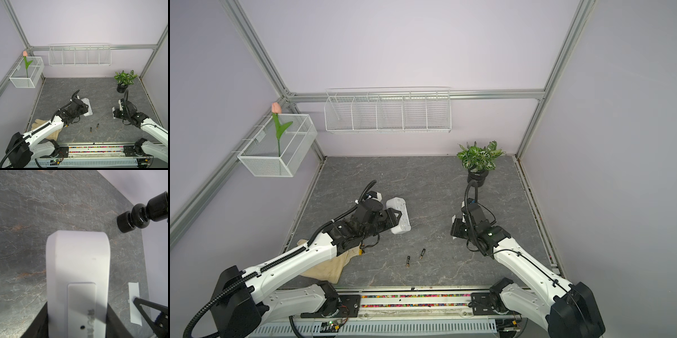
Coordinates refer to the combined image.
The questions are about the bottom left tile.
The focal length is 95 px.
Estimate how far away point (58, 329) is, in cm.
6.4
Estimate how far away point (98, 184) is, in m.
0.427
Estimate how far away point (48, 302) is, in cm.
6.4
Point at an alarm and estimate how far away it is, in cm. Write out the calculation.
Location: (78, 257)
Edge pixels: (46, 284), (108, 284)
Size in pixels = 108 - 46 = 62 px
True size ≈ 4.0 cm
Depth = focal length * true size / size in pixels = 95 * 4.0 / 62 = 6.1 cm
